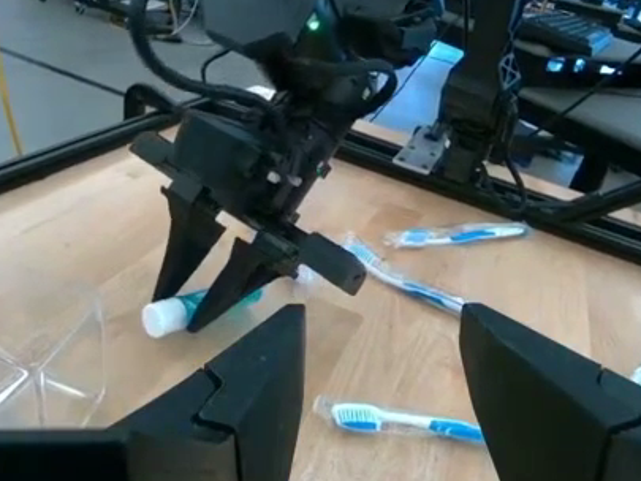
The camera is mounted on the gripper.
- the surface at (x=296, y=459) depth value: 30.3 cm
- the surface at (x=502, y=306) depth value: 47.0 cm
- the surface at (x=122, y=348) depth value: 34.9 cm
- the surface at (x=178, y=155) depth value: 29.1 cm
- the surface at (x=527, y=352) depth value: 8.0 cm
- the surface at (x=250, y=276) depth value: 33.0 cm
